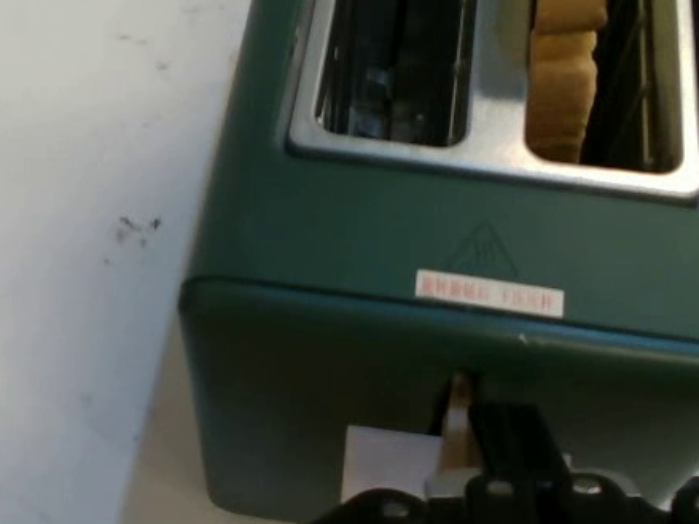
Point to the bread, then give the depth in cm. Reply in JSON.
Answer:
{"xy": [570, 19], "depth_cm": 21.2}

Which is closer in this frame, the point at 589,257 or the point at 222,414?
the point at 589,257

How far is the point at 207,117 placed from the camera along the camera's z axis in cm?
41.7

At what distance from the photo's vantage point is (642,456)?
0.731 feet

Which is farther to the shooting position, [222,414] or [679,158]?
[222,414]

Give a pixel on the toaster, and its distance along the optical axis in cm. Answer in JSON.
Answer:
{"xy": [349, 260], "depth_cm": 19.6}

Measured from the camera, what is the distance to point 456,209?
202 mm

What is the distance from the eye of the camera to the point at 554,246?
19.9 centimetres

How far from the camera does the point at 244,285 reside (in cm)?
19.4

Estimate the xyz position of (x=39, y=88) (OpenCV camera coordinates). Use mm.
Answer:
(-135, -75, 420)

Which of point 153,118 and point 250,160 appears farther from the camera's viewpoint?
point 153,118

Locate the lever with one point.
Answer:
(459, 421)

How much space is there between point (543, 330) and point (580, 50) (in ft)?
0.221

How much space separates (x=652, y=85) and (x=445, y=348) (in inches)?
3.82

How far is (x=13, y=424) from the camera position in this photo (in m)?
0.340

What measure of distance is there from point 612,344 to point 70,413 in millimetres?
219

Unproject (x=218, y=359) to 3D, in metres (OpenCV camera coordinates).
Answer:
(-0.028, 0.021, 0.209)

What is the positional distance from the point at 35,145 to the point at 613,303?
0.286 m

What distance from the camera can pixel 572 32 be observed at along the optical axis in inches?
8.43

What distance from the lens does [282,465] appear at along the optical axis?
10.50 inches
